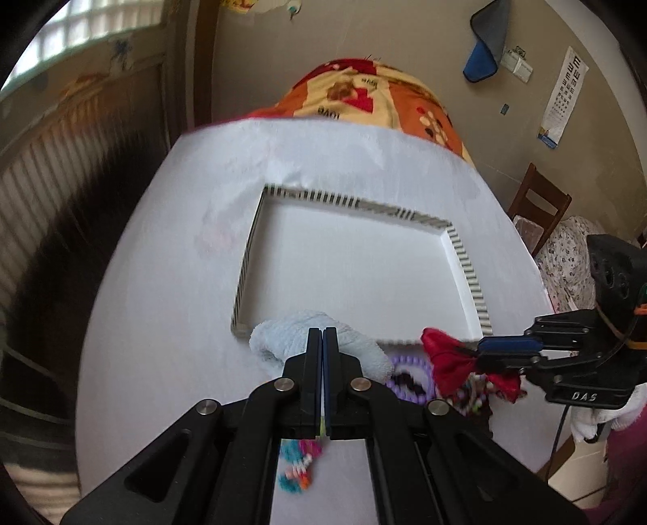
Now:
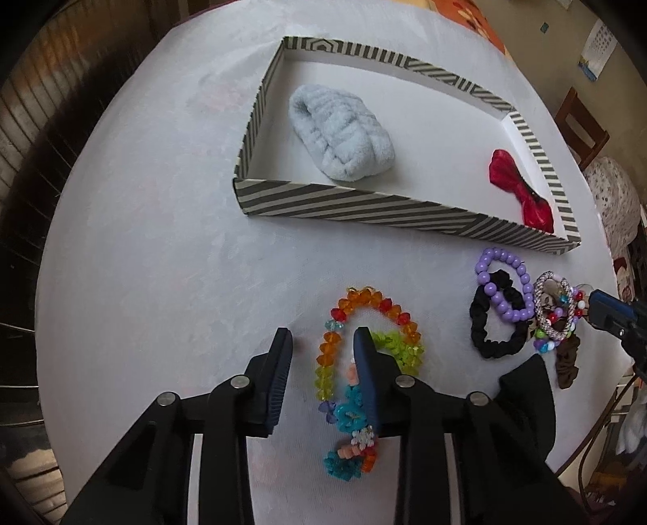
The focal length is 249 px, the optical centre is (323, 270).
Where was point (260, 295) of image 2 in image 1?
[243, 386]
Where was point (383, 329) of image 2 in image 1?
hidden
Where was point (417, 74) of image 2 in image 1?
[365, 213]
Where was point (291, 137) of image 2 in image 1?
[264, 284]
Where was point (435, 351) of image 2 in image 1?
hidden
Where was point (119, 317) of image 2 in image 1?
[155, 388]
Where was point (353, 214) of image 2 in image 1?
hidden
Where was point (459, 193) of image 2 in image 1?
[378, 319]
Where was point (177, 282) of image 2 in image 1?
[195, 373]
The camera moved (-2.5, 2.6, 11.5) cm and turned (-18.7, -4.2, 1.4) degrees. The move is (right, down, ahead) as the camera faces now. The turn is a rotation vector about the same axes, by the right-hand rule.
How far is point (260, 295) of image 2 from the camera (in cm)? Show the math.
Same point in image 1: (243, 386)
Lens distortion: too large to triangulate
Depth by eye ≈ 13.5 cm
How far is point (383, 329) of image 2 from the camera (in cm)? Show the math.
Same point in image 1: hidden, so can't triangulate
Depth by eye ≈ 14.0 cm
